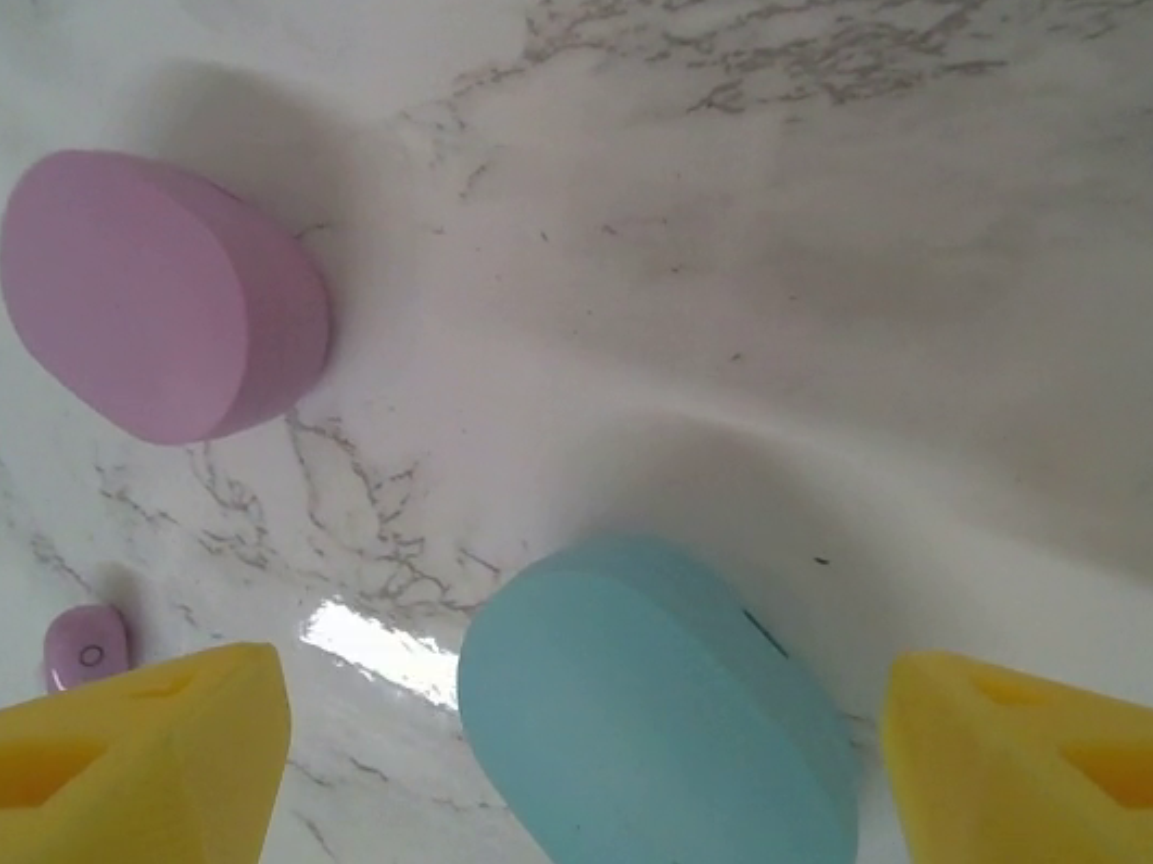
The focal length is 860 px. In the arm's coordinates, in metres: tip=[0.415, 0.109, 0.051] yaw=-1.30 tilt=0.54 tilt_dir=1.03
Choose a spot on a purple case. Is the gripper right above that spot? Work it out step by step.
Purple case: pixel (157, 294)
Spot straight below the gripper: (634, 628)
Offset right in the image: about -0.078 m
Offset up in the image: about 0.043 m
Image right, in the arm's axes = (cos(yaw), sin(yaw)) = (cos(-1.30), sin(-1.30)) = (0.267, -0.964)
Image up, in the arm's axes = (-sin(yaw), cos(yaw)) = (0.964, 0.267)
Move = offset right * image right + offset up * image up = -0.078 * (0.267, -0.964) + 0.043 * (0.964, 0.267) = (0.021, 0.087) m
Goal = tip + move = (0.415, 0.109) + (0.021, 0.087) = (0.436, 0.196) m
Distance to move = sqrt(0.021^2 + 0.087^2) = 0.089 m
Lined up (within 0.02 m)? 0.089 >= 0.02, so no
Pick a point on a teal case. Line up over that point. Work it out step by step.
Teal case: pixel (656, 710)
Spot straight below the gripper: (634, 628)
Offset right in the image: about 0.003 m
Offset up in the image: about -0.010 m
Image right, in the arm's axes = (cos(yaw), sin(yaw)) = (cos(-1.30), sin(-1.30)) = (0.267, -0.964)
Image up, in the arm's axes = (-sin(yaw), cos(yaw)) = (0.964, 0.267)
Move = offset right * image right + offset up * image up = 0.003 * (0.267, -0.964) + (-0.010) * (0.964, 0.267) = (-0.009, -0.006) m
Goal = tip + move = (0.415, 0.109) + (-0.009, -0.006) = (0.406, 0.103) m
Distance to move = sqrt((-0.009)^2 + (-0.006)^2) = 0.011 m
Lined up to begin with (within 0.02 m)? 0.011 < 0.02, so yes
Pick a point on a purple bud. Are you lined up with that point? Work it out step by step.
Purple bud: pixel (85, 645)
Spot straight below the gripper: (634, 628)
Offset right in the image: about -0.122 m
Offset up in the image: about -0.028 m
Image right, in the arm's axes = (cos(yaw), sin(yaw)) = (cos(-1.30), sin(-1.30)) = (0.267, -0.964)
Image up, in the arm's axes = (-sin(yaw), cos(yaw)) = (0.964, 0.267)
Move = offset right * image right + offset up * image up = -0.122 * (0.267, -0.964) + (-0.028) * (0.964, 0.267) = (-0.060, 0.110) m
Goal = tip + move = (0.415, 0.109) + (-0.060, 0.110) = (0.355, 0.219) m
Distance to move = sqrt((-0.060)^2 + 0.110^2) = 0.125 m
Lined up (within 0.02 m)? 0.125 >= 0.02, so no
